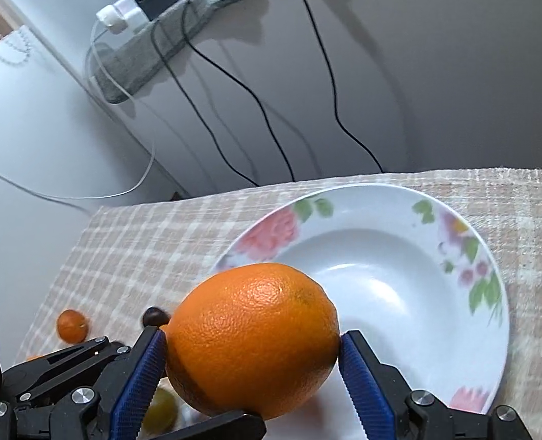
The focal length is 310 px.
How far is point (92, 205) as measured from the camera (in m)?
0.52

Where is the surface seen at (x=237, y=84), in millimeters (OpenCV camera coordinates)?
(-45, -194, 419)

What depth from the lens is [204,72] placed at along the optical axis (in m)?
0.42

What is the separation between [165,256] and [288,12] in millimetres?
305

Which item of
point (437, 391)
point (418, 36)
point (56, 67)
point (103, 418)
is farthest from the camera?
point (56, 67)

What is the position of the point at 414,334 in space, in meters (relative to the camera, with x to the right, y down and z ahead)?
(0.073, 0.055, 0.139)

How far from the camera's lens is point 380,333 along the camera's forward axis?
15.0 cm

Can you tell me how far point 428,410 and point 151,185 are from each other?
0.65 meters

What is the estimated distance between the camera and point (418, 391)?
7.2 centimetres

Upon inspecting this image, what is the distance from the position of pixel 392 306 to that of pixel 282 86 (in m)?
0.34

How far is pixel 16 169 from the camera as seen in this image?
0.39 m

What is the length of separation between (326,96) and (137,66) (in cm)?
29.5

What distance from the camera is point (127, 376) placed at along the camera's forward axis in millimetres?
76

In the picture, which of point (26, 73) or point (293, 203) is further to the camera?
point (26, 73)

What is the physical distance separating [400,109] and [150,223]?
343 mm

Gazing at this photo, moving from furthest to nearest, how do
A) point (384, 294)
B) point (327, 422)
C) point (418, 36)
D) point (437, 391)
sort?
point (418, 36), point (384, 294), point (327, 422), point (437, 391)

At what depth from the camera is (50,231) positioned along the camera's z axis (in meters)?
0.44

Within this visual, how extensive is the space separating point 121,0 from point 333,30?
33.1cm

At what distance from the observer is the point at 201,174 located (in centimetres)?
62.1

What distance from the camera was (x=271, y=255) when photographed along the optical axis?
203 mm

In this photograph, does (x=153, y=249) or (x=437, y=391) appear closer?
(x=437, y=391)

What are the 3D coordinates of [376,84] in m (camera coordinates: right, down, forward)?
(0.130, -0.167, 0.345)

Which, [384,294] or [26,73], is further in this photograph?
[26,73]
